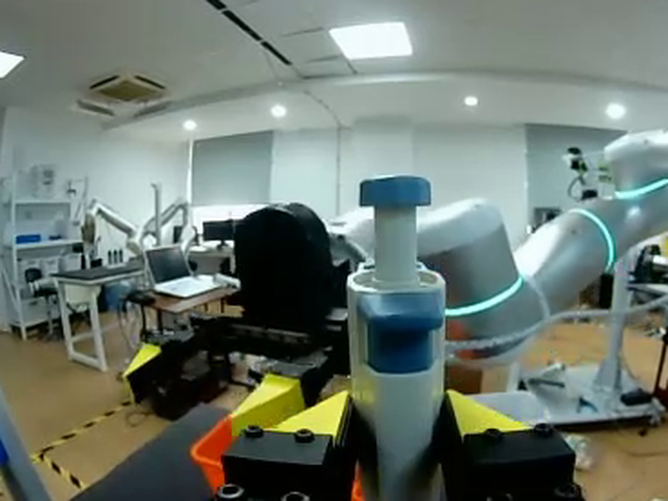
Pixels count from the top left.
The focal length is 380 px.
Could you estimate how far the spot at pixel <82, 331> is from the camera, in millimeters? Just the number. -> 3466
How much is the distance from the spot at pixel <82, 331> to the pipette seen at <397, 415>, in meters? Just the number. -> 4.451
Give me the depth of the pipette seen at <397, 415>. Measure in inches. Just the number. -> 3.9
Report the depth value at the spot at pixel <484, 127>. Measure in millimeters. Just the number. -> 4796
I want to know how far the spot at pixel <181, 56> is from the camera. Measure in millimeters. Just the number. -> 2988
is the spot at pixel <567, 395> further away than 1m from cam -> yes
